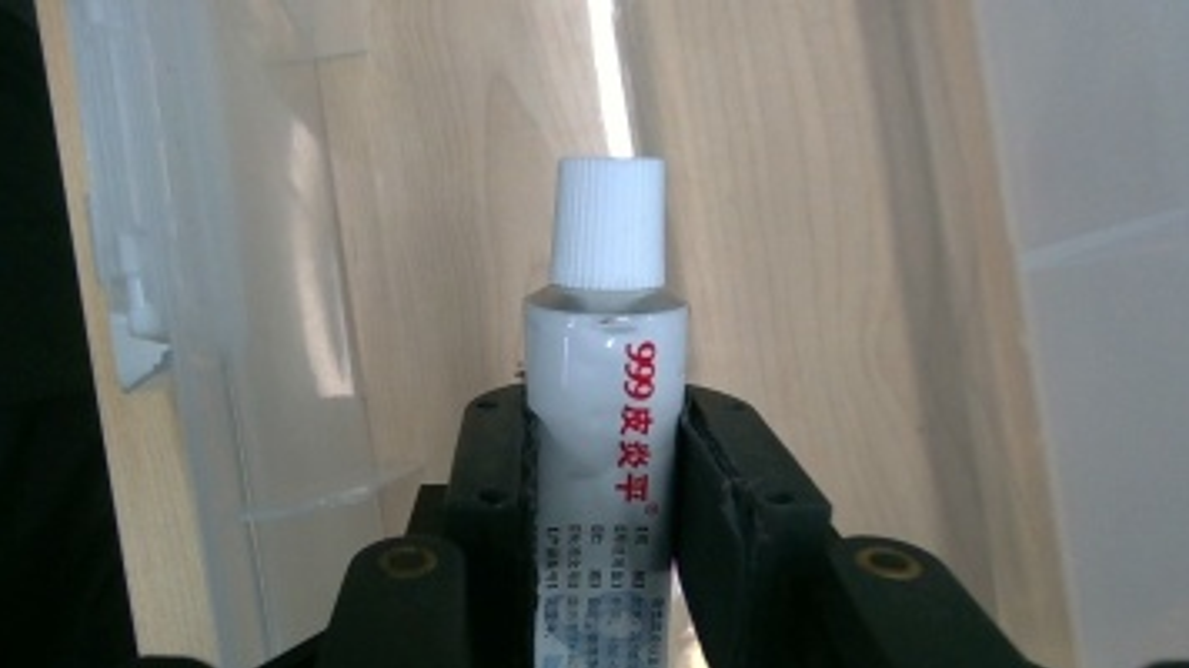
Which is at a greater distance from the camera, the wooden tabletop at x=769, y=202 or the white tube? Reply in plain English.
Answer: The wooden tabletop, it's more distant.
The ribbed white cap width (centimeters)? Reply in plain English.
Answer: Best guess: 1.4 cm.
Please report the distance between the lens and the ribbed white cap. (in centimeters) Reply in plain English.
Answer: The depth is 9.0 cm.
